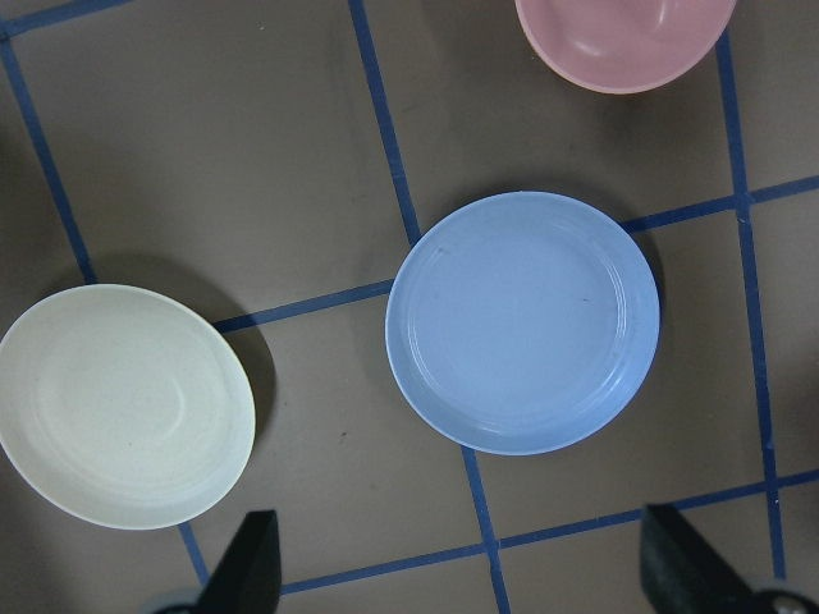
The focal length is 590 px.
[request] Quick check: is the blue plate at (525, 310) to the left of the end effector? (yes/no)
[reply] no
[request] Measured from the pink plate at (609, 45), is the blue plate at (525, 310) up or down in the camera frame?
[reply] down
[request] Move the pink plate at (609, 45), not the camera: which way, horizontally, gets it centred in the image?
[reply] left
